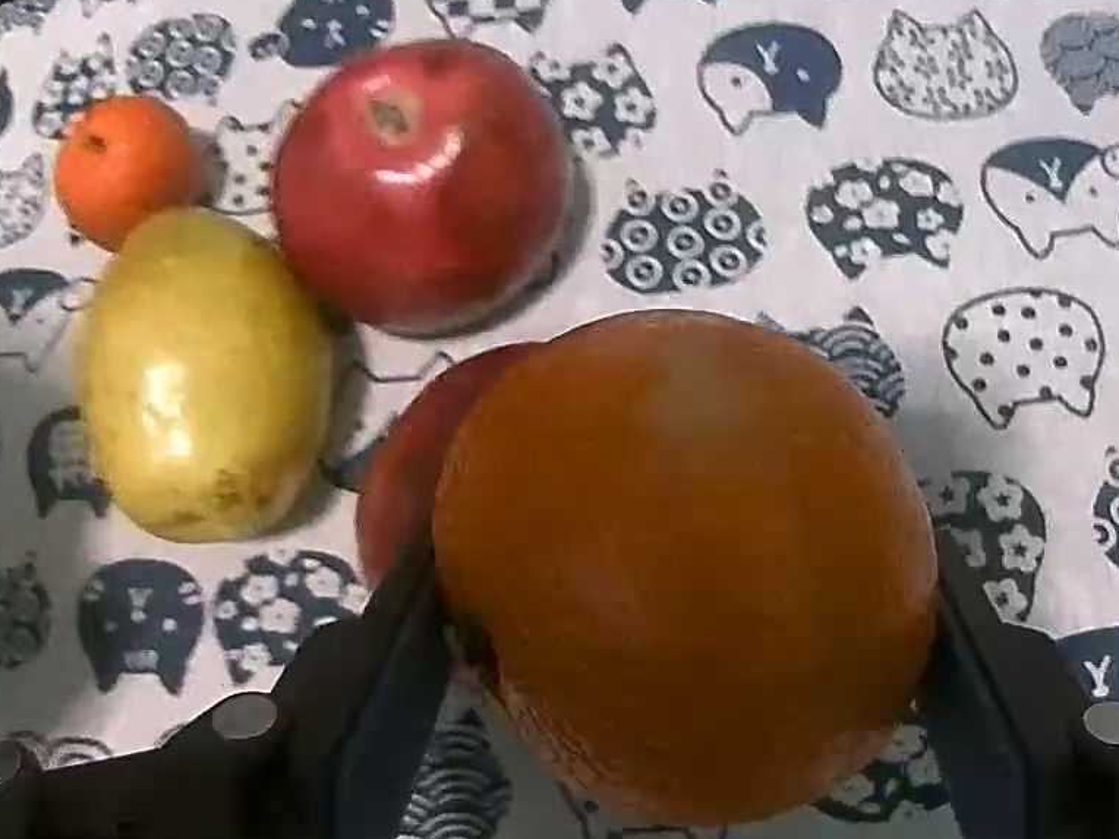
Could you estimate how far the yellow pear is from the camera in centimeters? A rough figure will do. Answer in a sentence. Answer: The depth is 17 centimeters.
Guess how far the orange at column 680, row 532 is from the lens. (Unit: centimeters) A rough figure will do. Tell me briefly. Answer: About 8 centimeters from the camera.
Exceeds 3 centimeters in width: the orange at column 680, row 532? Answer yes or no. Answer: yes
What is the distance between the yellow pear at column 207, row 359 and the orange at column 680, row 532, measured point to point in centimeters? A rough figure will do. Tell me briefly. Answer: Around 13 centimeters, point to point.
